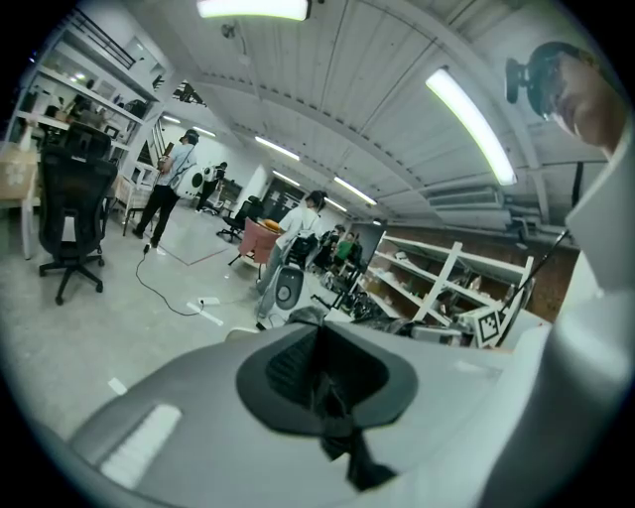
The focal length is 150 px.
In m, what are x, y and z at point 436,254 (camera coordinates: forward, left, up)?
(2.309, -2.091, -0.096)

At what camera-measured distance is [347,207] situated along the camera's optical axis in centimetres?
502.9

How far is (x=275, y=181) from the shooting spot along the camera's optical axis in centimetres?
500.8

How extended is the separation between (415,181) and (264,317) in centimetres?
330.8

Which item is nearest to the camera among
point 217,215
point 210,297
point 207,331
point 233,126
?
point 207,331

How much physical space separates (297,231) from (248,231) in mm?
1097

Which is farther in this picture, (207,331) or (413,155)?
(413,155)

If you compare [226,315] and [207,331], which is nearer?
[207,331]

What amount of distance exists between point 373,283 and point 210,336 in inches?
114.36

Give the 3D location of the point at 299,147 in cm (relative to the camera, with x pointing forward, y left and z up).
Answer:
(362.0, 56.7, 279.0)

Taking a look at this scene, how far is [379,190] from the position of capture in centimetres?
388.2

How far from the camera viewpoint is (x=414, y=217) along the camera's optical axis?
4.03m

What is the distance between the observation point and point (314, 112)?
1.94 meters

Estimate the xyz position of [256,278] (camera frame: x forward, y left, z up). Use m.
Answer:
(2.426, 1.085, -0.499)

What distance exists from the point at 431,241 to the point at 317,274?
10.744 ft

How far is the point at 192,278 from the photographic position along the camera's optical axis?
1.48m

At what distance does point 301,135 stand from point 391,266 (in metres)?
3.96

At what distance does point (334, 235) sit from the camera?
401.3 centimetres

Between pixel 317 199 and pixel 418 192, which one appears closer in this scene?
pixel 317 199

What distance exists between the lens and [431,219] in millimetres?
3284

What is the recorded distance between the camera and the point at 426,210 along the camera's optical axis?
3.31m

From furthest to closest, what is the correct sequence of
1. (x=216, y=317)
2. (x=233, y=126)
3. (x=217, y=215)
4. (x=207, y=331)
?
(x=217, y=215) > (x=233, y=126) > (x=216, y=317) > (x=207, y=331)

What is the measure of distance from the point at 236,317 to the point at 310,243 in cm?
111.8
